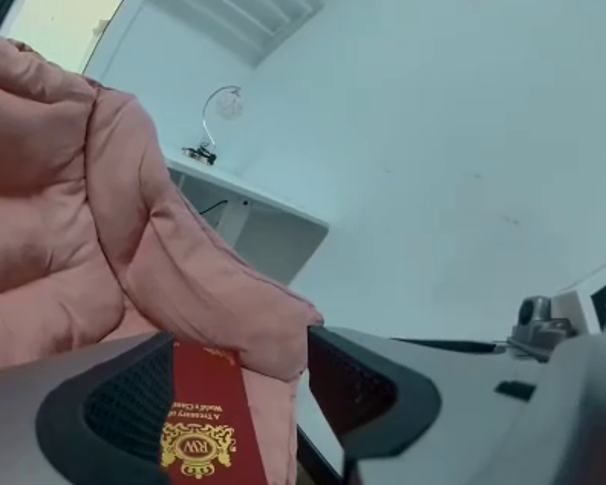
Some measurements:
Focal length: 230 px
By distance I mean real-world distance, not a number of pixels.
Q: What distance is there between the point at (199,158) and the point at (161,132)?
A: 604 millimetres
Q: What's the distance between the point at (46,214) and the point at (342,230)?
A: 791 millimetres
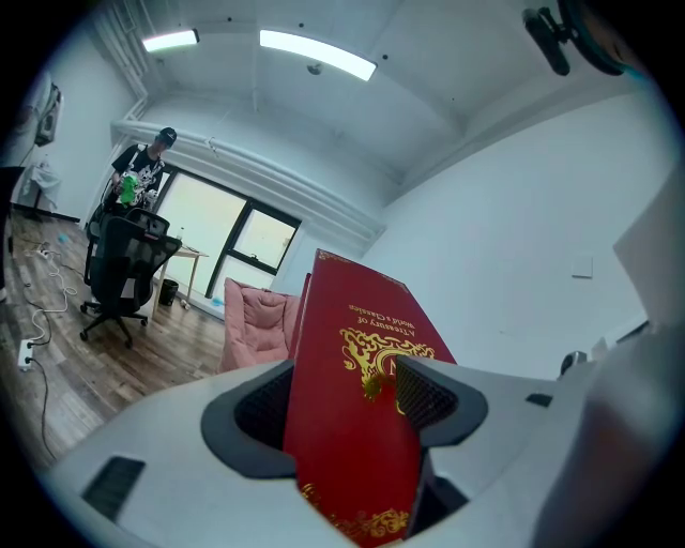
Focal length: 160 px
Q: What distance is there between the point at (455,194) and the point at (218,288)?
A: 3079 millimetres
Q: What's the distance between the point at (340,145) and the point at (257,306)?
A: 2632 millimetres
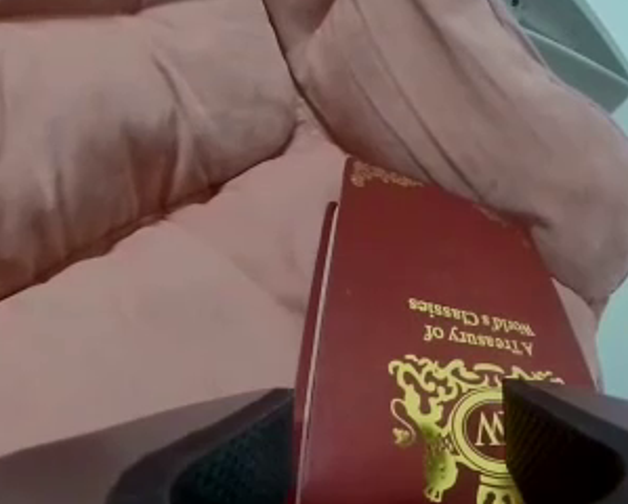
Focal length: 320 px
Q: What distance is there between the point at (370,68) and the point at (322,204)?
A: 121 millimetres
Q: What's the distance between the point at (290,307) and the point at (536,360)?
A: 139 millimetres
